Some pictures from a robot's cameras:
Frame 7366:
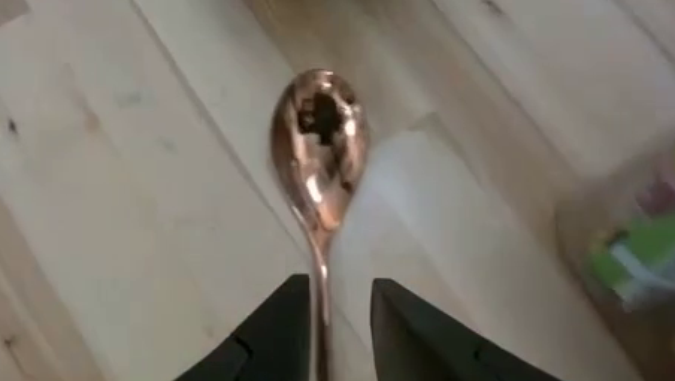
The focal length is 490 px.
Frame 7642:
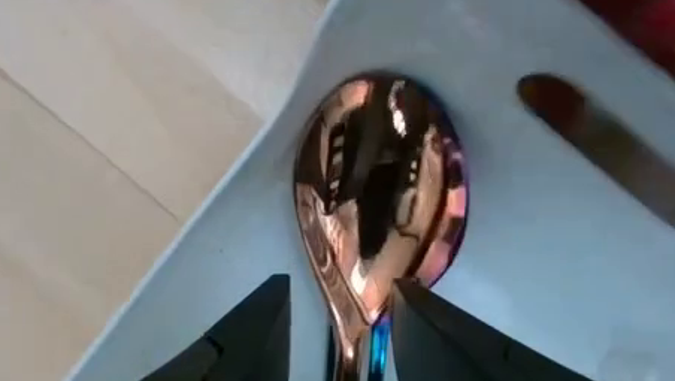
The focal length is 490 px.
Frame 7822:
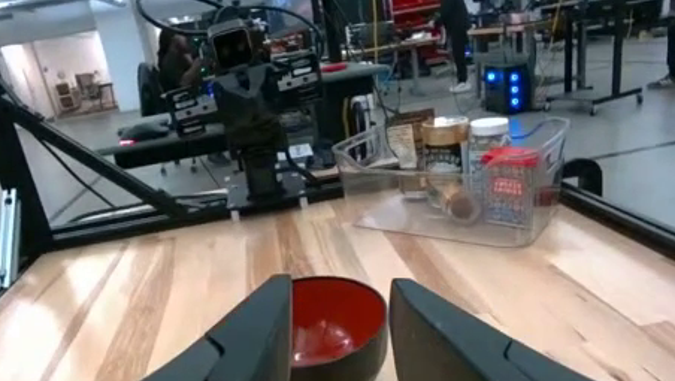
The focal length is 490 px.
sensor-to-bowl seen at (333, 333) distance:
362 millimetres
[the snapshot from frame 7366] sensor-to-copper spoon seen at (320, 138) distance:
203 millimetres
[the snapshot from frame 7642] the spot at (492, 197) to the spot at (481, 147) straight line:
17 millimetres
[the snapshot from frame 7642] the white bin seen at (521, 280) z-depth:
161 millimetres
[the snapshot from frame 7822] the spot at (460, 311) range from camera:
85 millimetres
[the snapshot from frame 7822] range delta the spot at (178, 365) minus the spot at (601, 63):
-5447 millimetres
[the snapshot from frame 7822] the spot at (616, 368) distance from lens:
348 millimetres
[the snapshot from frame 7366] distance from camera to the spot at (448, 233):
214 millimetres
